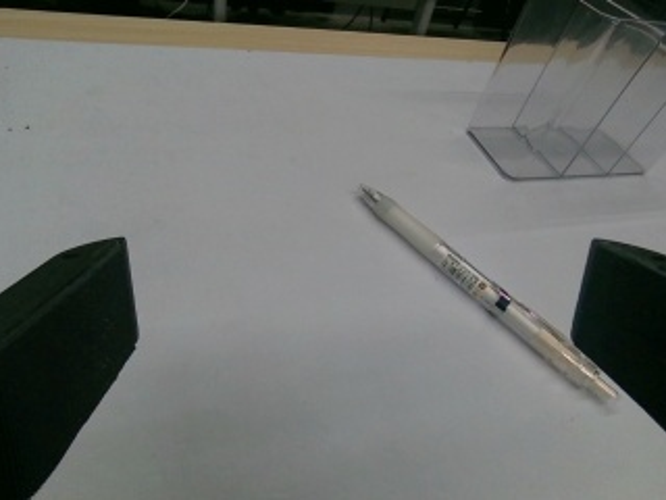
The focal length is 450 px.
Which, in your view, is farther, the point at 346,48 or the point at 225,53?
the point at 346,48

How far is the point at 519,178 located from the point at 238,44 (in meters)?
0.26

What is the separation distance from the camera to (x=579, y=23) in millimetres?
233

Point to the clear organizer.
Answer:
(602, 88)

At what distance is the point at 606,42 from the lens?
0.23 meters

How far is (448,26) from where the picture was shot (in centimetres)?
225.6

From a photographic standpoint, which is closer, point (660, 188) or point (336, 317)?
point (336, 317)

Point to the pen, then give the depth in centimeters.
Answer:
[485,292], 20.7 centimeters

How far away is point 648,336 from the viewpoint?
7.7 cm

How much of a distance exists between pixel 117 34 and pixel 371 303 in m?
0.31

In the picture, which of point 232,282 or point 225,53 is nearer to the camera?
point 232,282

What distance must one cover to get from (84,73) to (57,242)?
0.475 feet

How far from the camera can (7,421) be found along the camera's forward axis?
0.184 ft

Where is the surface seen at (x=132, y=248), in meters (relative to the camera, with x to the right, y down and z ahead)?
(-0.088, 0.000, 0.195)

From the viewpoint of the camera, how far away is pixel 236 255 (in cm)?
20.4

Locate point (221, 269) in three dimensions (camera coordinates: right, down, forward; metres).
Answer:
(-0.049, 0.009, 0.197)

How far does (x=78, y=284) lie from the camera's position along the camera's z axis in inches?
2.80

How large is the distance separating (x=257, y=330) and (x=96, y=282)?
4.27 inches

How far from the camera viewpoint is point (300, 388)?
0.17 metres
